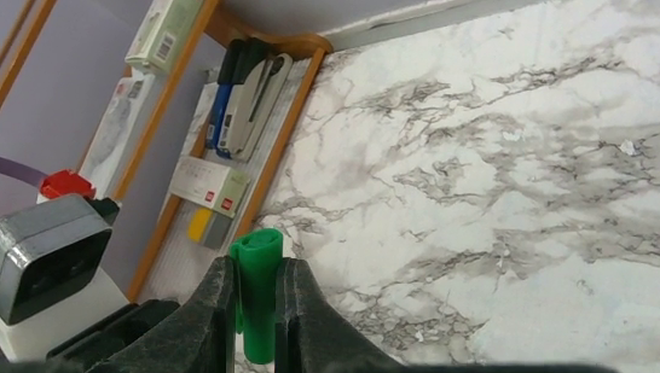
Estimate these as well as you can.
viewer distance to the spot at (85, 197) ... 22.2 centimeters
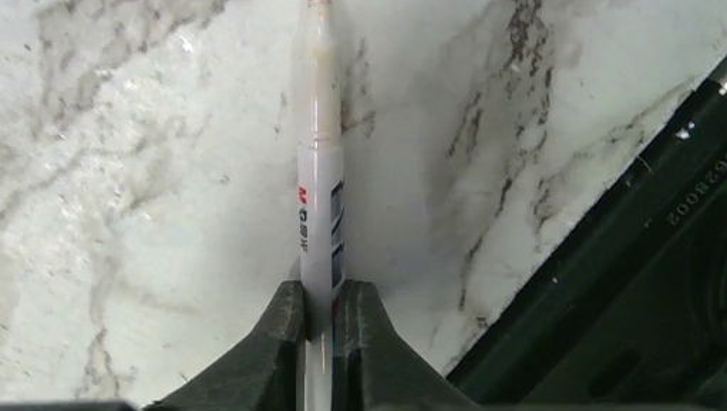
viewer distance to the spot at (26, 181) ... 13.8 centimeters
